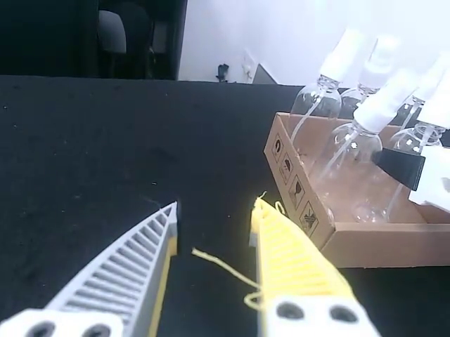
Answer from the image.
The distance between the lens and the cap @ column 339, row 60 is 0.255 m.
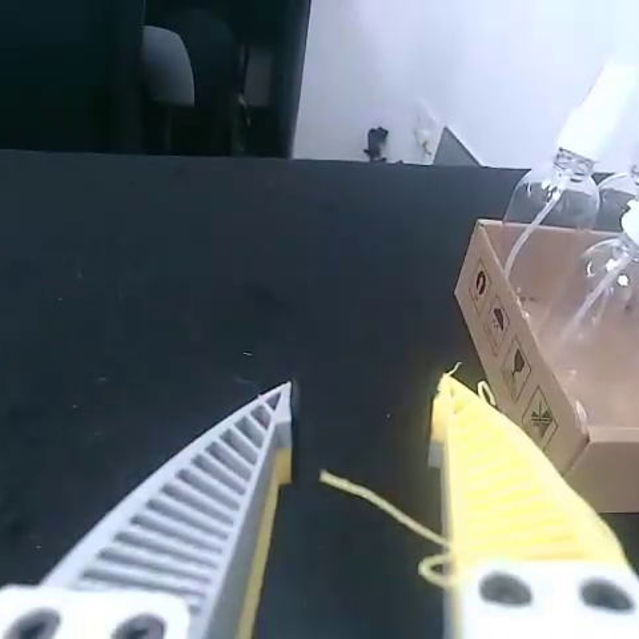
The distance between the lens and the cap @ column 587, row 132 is 0.260 m.
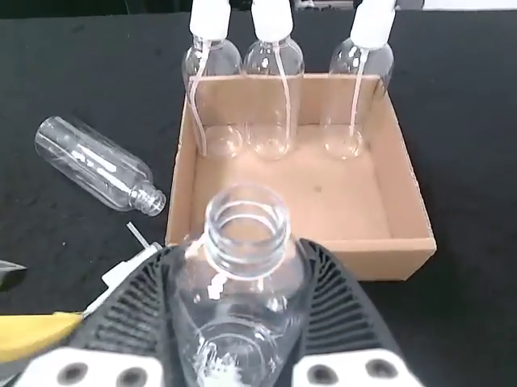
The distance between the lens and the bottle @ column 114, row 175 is 0.258 m.
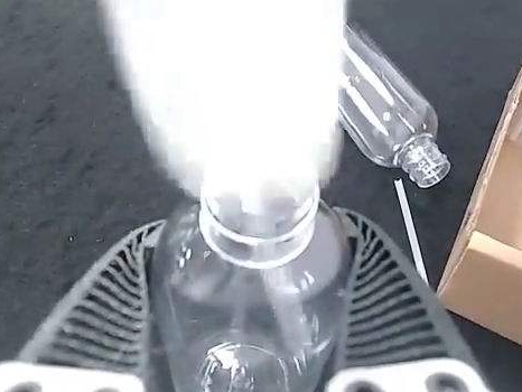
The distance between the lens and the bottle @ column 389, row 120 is 0.249 m.
